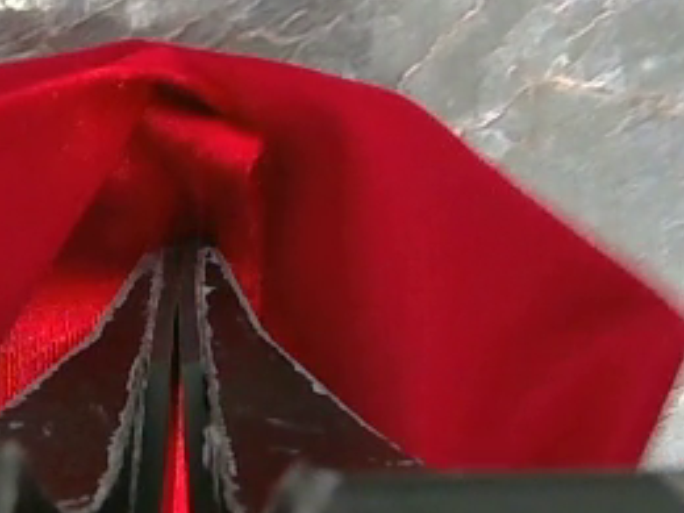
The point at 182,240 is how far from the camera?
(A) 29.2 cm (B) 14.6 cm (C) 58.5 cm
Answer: B
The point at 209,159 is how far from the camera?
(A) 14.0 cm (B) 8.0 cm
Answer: A
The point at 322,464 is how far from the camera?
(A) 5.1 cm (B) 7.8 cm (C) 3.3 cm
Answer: B
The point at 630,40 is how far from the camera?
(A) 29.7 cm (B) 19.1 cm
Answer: B
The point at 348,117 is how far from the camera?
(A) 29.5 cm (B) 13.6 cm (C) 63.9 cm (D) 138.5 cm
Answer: B
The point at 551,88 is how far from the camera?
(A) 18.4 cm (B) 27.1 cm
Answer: A
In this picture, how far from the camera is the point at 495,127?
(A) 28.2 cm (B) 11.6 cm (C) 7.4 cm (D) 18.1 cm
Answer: D
